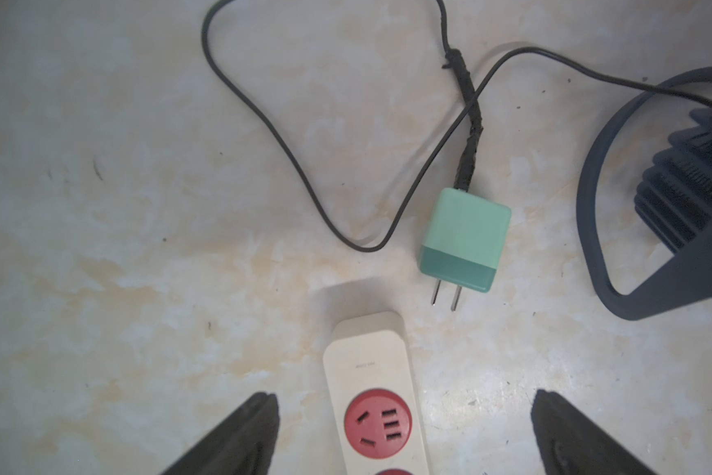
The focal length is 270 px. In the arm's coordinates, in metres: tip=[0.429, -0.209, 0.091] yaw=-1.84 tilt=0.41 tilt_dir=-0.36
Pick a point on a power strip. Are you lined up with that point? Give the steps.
Power strip: pixel (367, 356)
Where the gripper would land: (391, 337)
Gap right in the image: about -0.013 m
Gap up in the image: about -0.010 m
Image right, in the arm's axes = (cos(yaw), sin(yaw)) = (cos(-1.84), sin(-1.84)) = (-0.266, -0.964)
Image up, in the arm's axes = (-sin(yaw), cos(yaw)) = (0.964, -0.266)
Move = gap right * image right + gap up * image up = -0.013 * (-0.266, -0.964) + (-0.010) * (0.964, -0.266) = (-0.006, 0.015) m
Goal = tip + move = (0.429, -0.209) + (-0.006, 0.015) = (0.423, -0.194) m
Distance to move = sqrt((-0.006)^2 + 0.015^2) = 0.016 m
Lined up (within 0.02 m)? 0.016 < 0.02, so yes
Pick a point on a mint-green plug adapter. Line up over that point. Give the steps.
Mint-green plug adapter: pixel (470, 222)
Where the gripper would land: (391, 337)
Gap right in the image: about 0.041 m
Gap up in the image: about 0.057 m
Image right, in the arm's axes = (cos(yaw), sin(yaw)) = (cos(-1.84), sin(-1.84)) = (-0.266, -0.964)
Image up, in the arm's axes = (-sin(yaw), cos(yaw)) = (0.964, -0.266)
Move = gap right * image right + gap up * image up = 0.041 * (-0.266, -0.964) + 0.057 * (0.964, -0.266) = (0.044, -0.055) m
Goal = tip + move = (0.429, -0.209) + (0.044, -0.055) = (0.473, -0.264) m
Distance to move = sqrt(0.044^2 + (-0.055)^2) = 0.070 m
Lined up before the move (within 0.02 m)? 0.070 >= 0.02, so no
